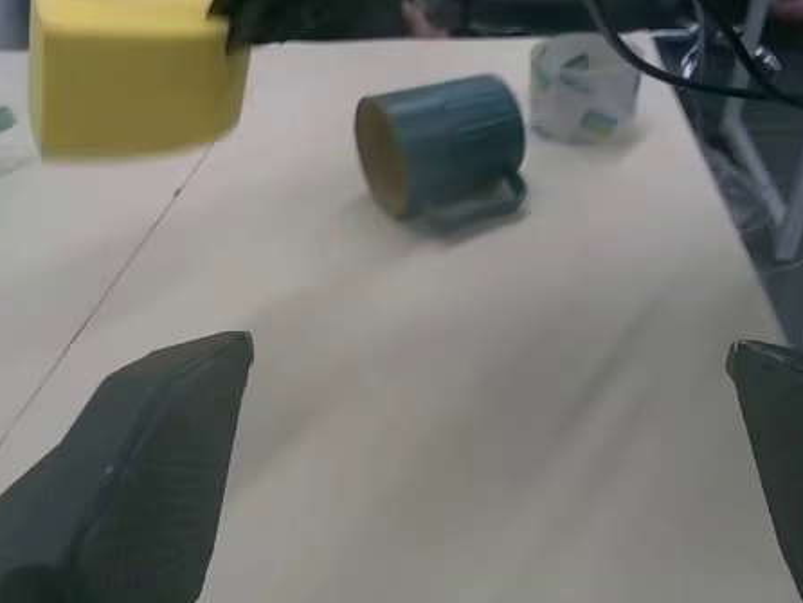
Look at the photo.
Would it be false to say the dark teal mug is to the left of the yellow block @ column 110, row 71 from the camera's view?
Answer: Yes.
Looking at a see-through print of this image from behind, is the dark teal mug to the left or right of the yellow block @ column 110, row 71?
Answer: Left.
